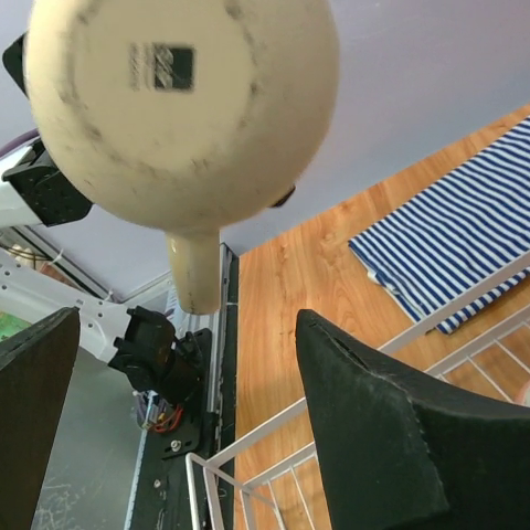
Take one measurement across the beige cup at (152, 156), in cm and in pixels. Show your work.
Real span ≈ 7.5 cm
Endpoints: (52, 156), (311, 156)
Apparent span = 311 − 52 = 259 px
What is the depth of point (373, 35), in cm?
57.4
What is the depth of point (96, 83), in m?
0.11
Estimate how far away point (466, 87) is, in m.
0.60
